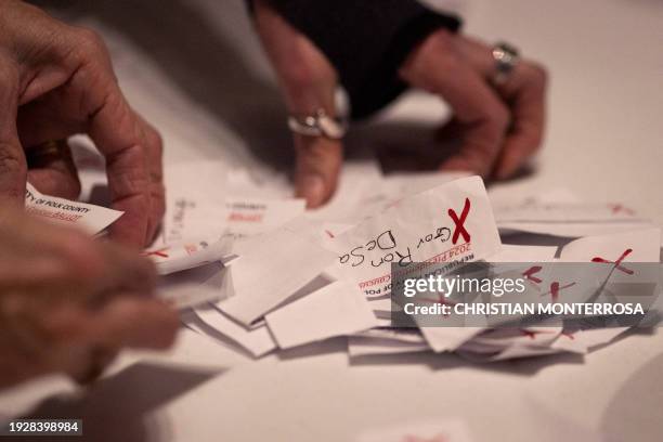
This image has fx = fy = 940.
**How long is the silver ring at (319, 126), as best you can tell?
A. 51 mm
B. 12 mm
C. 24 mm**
C

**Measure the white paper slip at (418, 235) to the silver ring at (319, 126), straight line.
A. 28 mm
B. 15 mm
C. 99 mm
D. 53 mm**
C

